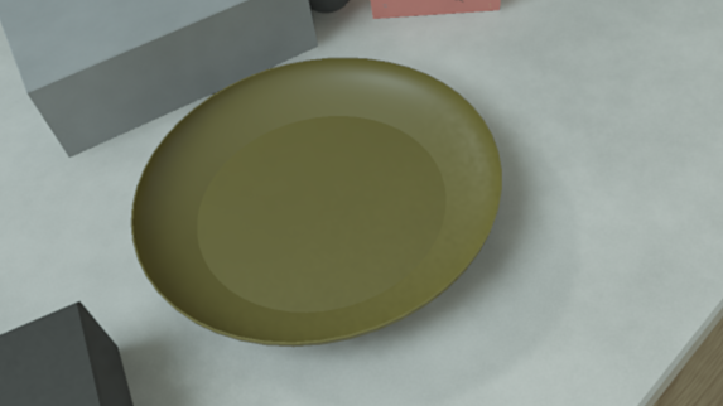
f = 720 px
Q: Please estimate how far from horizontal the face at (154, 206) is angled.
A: 38 deg
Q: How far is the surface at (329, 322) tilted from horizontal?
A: 23 deg
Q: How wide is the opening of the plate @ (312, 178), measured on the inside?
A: 18.6 cm
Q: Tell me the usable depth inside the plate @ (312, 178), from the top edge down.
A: 2.0 cm
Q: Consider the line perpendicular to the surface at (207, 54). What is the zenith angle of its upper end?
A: 90 deg
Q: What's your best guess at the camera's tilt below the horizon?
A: 50 deg
